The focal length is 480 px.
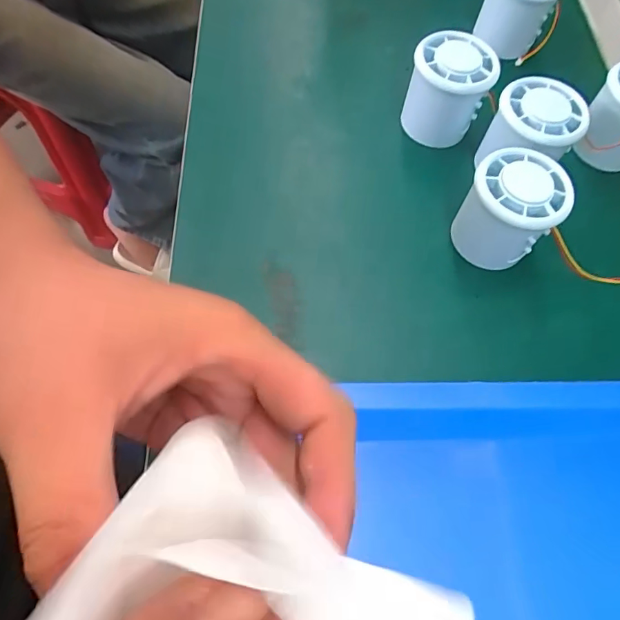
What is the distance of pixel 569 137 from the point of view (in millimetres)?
304

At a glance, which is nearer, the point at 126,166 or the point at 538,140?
the point at 538,140

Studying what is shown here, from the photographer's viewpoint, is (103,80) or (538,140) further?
(103,80)

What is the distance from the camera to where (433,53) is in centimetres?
33.3

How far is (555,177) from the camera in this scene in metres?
0.28

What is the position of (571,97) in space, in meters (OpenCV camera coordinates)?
(0.172, -0.140, 0.318)

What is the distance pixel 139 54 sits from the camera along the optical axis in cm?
69.4

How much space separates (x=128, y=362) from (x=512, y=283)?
25.8 cm

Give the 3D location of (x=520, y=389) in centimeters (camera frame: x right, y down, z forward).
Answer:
(11.0, 4.1, 25.2)

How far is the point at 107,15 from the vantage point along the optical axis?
29.51 inches

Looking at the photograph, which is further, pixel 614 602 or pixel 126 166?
pixel 126 166

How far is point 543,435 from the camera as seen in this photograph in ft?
0.83

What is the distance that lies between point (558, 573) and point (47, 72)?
0.79m

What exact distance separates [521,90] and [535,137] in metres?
0.04

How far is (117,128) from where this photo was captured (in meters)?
0.71

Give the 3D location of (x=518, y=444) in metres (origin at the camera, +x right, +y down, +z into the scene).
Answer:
(0.109, 0.071, 0.254)

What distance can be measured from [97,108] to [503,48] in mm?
544

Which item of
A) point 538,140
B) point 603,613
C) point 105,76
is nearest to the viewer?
point 603,613

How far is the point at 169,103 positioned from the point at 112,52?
0.12 meters

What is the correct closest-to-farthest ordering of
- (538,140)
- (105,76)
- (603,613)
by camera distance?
(603,613) → (538,140) → (105,76)

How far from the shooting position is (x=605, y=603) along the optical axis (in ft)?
0.80

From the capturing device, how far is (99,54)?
673 mm

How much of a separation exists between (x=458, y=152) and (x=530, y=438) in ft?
0.72
